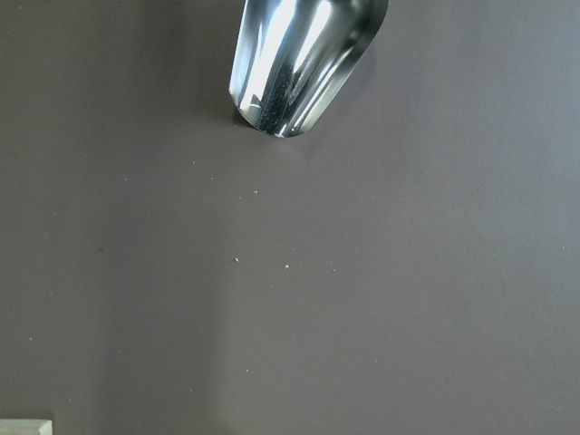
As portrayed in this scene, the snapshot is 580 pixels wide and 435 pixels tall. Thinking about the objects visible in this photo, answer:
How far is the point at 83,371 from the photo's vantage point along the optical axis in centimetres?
32.8

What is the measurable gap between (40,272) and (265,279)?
0.175m

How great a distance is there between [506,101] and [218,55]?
230 millimetres

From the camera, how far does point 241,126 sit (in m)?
0.329

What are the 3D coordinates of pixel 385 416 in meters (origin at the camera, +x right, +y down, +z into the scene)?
(0.075, 0.159, 0.333)

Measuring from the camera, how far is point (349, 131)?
13.01 inches

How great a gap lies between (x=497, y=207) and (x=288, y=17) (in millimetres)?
217

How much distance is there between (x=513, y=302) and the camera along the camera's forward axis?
0.334m

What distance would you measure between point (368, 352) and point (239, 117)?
0.211 m

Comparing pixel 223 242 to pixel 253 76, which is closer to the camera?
pixel 253 76

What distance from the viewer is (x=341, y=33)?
0.302m

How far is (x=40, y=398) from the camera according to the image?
1.074ft

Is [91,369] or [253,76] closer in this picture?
[253,76]

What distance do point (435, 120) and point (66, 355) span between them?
0.344 meters

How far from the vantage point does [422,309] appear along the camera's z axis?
0.332 metres

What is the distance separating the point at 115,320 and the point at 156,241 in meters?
0.070

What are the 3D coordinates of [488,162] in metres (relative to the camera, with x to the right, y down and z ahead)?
(0.156, -0.042, 0.333)

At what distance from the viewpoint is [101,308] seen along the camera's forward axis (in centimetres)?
32.8

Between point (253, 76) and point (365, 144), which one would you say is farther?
point (365, 144)

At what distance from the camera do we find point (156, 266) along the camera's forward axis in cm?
32.8

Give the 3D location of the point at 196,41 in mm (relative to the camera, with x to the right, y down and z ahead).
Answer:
(-74, -137, 328)
